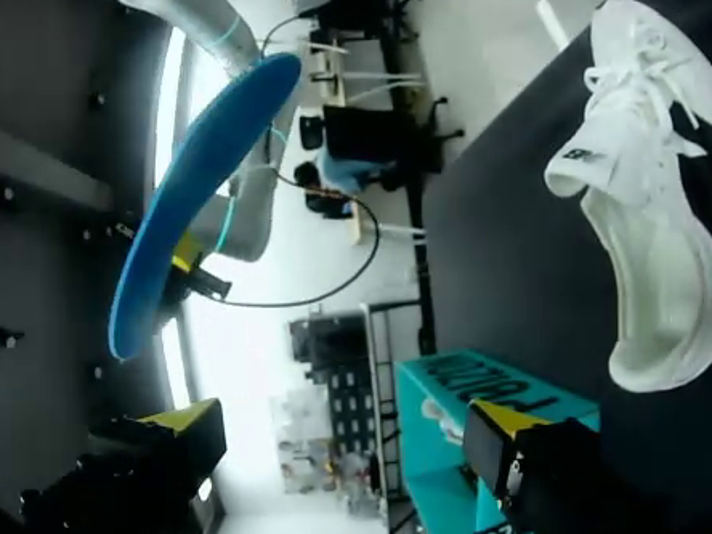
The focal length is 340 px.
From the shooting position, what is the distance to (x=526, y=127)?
0.385 meters

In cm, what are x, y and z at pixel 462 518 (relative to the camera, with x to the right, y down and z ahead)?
(19.7, 45.0, 46.4)

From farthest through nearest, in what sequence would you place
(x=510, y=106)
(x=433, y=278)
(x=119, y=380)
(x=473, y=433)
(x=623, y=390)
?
(x=119, y=380) → (x=433, y=278) → (x=510, y=106) → (x=623, y=390) → (x=473, y=433)

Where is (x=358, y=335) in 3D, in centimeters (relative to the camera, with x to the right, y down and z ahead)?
(2.1, 56.9, 276.1)

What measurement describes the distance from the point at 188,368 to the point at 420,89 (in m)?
3.532

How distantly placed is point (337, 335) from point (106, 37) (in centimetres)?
438.3

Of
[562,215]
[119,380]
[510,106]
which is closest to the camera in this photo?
[562,215]

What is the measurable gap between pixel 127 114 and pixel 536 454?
404.5 centimetres

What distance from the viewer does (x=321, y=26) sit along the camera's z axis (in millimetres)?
2315

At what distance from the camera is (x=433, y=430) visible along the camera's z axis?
0.650 m

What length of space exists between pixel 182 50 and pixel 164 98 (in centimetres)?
92.8

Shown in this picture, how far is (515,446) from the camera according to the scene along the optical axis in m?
0.068

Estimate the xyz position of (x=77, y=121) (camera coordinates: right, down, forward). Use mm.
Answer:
(-2762, -1508, 2298)

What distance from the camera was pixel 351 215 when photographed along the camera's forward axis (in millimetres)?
2975

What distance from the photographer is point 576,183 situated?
15.9 cm

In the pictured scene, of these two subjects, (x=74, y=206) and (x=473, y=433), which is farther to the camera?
(x=74, y=206)

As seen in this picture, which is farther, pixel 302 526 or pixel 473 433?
pixel 302 526

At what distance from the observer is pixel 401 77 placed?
2.681 meters

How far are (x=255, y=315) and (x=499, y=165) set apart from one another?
9.709 ft

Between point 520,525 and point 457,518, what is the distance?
58.5 centimetres

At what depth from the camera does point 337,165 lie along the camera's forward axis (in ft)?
7.341

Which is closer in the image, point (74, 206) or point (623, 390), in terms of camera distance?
point (623, 390)

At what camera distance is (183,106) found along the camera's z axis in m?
3.119
